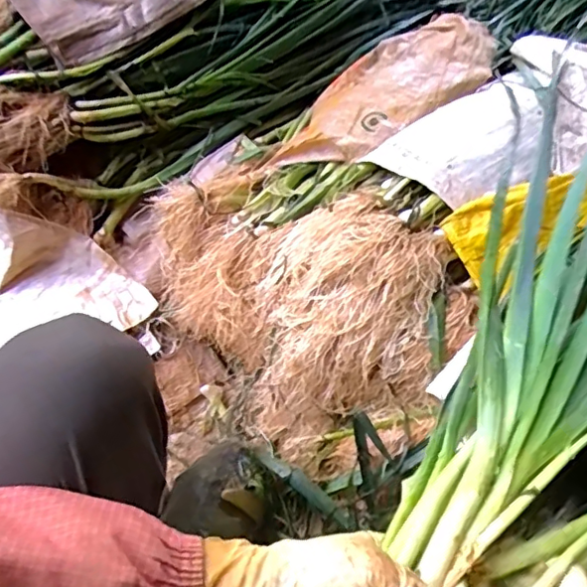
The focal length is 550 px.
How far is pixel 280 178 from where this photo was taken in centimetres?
70.9

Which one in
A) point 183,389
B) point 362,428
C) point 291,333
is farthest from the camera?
point 183,389

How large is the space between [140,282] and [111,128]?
0.215 metres

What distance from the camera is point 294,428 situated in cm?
64.5

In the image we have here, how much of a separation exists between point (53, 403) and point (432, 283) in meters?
0.376

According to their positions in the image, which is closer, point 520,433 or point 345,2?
point 520,433

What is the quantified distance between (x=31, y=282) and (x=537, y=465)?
0.667m

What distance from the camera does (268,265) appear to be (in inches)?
24.88

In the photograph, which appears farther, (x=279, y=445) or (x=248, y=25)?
(x=248, y=25)

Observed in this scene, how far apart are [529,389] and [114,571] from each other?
0.962 ft

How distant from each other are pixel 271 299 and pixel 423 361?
0.175 meters

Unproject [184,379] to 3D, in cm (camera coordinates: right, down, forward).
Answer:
(-14.6, 11.5, 74.7)

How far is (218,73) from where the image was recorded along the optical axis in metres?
0.796

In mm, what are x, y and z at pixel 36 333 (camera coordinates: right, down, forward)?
(-167, 26, 363)

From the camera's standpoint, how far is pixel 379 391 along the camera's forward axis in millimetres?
579

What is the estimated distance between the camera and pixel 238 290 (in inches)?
25.18

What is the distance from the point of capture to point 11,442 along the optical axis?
33.8 centimetres

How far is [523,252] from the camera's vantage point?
17.81 inches

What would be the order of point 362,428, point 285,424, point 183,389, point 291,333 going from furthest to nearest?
point 183,389 > point 285,424 > point 291,333 > point 362,428

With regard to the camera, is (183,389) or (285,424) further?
(183,389)

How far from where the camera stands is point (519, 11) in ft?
3.334

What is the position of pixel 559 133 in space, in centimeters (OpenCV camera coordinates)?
(31.9, -19.2, 65.0)

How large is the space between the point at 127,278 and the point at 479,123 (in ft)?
1.646
